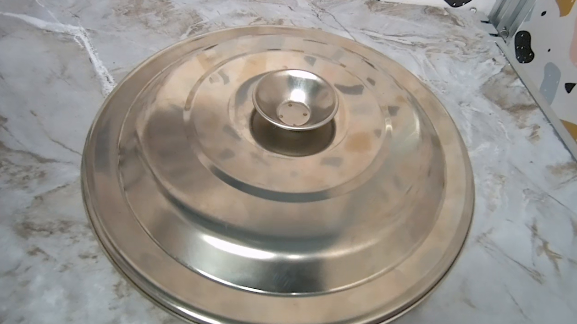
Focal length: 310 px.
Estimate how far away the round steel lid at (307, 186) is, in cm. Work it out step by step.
Actual size ≈ 24.6 cm
Opposite edges: (82, 163), (472, 203)
Apparent size = sqrt((472 - 82)^2 + (203 - 163)^2) = 392 px
Depth = focal length * actual size / apparent size = 310 * 24.6 / 392 = 19.5 cm
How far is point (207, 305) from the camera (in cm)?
15.0
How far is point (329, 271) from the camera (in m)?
0.16
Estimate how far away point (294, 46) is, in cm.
26.9
